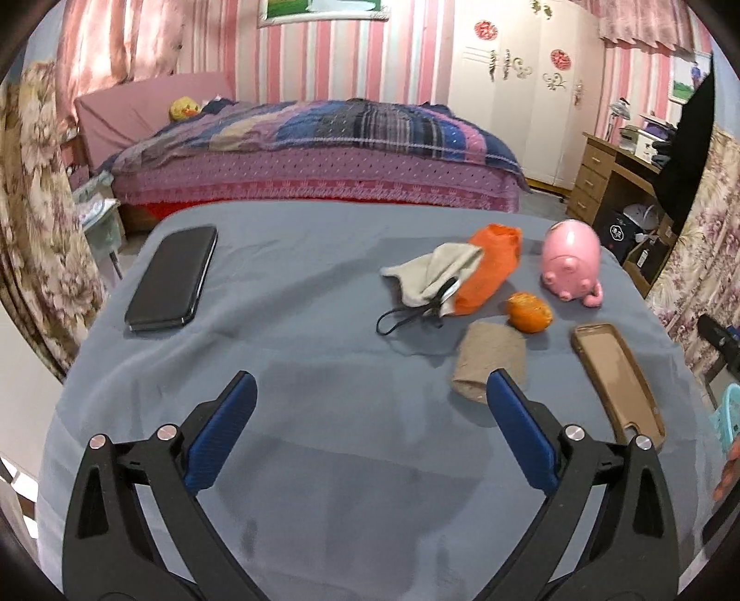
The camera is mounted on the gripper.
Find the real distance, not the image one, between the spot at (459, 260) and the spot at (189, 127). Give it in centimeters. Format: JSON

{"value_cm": 184.1}

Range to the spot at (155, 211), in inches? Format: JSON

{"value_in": 45.5}

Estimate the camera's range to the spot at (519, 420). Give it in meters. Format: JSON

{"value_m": 0.076}

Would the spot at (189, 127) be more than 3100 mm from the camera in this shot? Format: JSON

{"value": false}

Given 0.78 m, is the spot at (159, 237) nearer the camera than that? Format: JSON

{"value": true}

